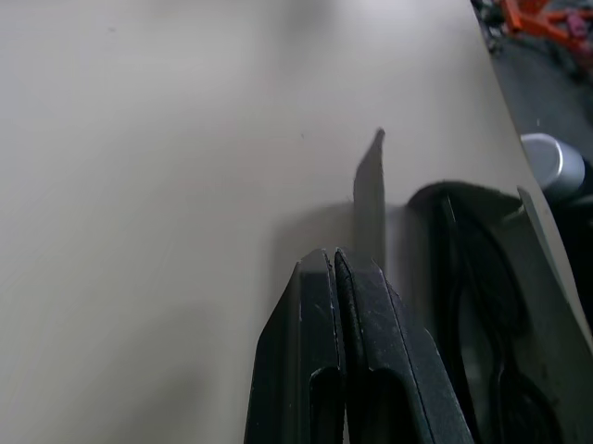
Input: What depth does the camera see the spot at (302, 302) at? Reply in plain English.
Output: From where the picture was taken, the spot at (302, 302) is about 0.068 m away.
Input: how far between the spot at (272, 333) and the spot at (488, 90)
Reply in plain English.
Output: A straight line from the spot at (272, 333) to the spot at (488, 90) would be 0.248 m long.
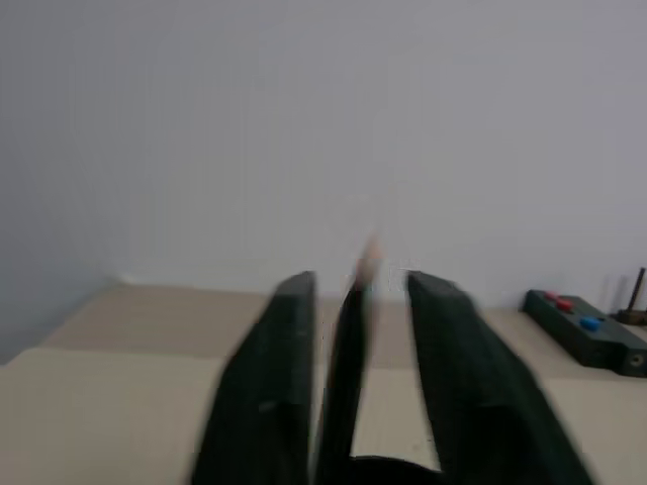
Input: What depth does the camera see the spot at (362, 307) at? Reply in plain English.
Output: From where the picture was taken, the spot at (362, 307) is about 0.093 m away.
Input: how far between the spot at (350, 342) and the spot at (299, 290)
Reply in plain English.
Output: A straight line from the spot at (350, 342) to the spot at (299, 290) would be 0.019 m long.
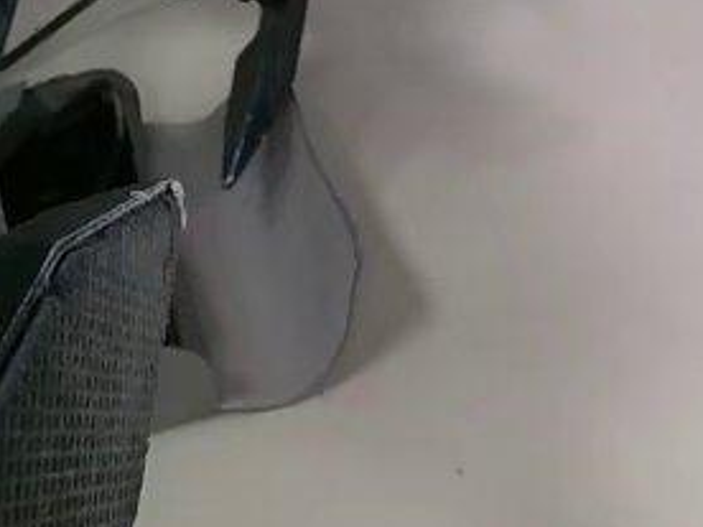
Input: What depth does the camera see the spot at (467, 469) at? Reply in plain English.
Output: From where the picture was taken, the spot at (467, 469) is about 0.265 m away.
Input: how far between the spot at (233, 202) and the spot at (268, 42)
Reply in plain English.
Output: A straight line from the spot at (233, 202) to the spot at (268, 42) would be 0.056 m long.
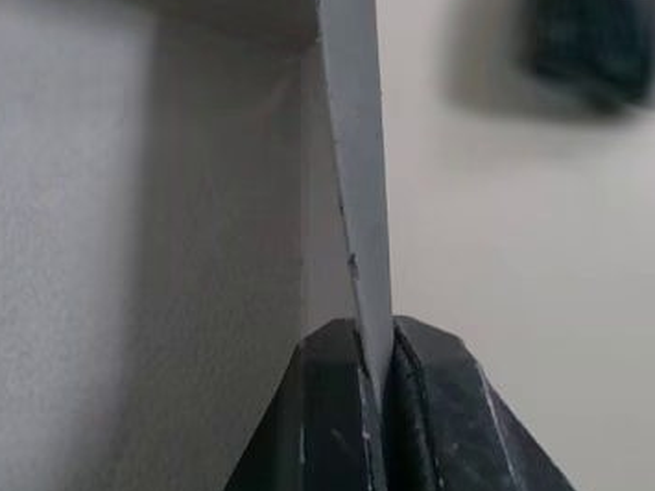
Input: What depth does the camera see the spot at (142, 469) at? Reply in plain English.
Output: From where the picture was taken, the spot at (142, 469) is about 0.096 m away.
Input: how far between the spot at (469, 155) and the spot at (587, 146)
Reply in plain English.
Output: A straight line from the spot at (469, 155) to the spot at (587, 146) would be 0.034 m long.
